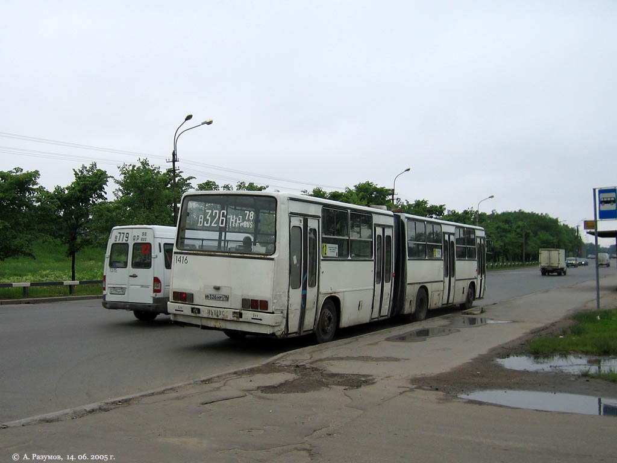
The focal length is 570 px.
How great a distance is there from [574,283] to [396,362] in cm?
3390

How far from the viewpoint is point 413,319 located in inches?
649

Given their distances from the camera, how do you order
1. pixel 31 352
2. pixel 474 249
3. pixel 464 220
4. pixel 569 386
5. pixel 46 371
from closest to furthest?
1. pixel 569 386
2. pixel 46 371
3. pixel 31 352
4. pixel 474 249
5. pixel 464 220

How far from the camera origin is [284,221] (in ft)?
34.4

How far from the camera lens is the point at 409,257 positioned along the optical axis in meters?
15.8

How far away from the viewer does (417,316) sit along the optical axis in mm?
16500

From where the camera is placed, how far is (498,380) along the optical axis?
794 centimetres

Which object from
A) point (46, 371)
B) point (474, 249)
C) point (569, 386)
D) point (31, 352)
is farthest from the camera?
point (474, 249)

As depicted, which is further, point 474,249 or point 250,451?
point 474,249

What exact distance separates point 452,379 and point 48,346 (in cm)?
794

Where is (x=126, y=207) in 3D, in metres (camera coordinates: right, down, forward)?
(-9.64, -1.26, 29.91)

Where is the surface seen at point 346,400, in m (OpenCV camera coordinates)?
(0.47, 2.07, 6.94)

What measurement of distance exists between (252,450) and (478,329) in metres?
9.96

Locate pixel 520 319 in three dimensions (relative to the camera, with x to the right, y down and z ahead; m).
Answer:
(6.12, 2.55, 16.33)

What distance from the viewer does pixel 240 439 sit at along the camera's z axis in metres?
5.44

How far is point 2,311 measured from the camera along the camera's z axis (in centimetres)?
1844

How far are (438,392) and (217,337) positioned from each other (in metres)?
6.81

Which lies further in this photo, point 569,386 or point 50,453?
point 569,386

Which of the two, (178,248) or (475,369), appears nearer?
(475,369)

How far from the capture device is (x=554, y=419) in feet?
19.9

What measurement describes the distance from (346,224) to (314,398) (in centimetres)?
618

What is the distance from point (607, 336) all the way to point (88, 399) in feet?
30.6

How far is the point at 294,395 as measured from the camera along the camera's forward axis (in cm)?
723
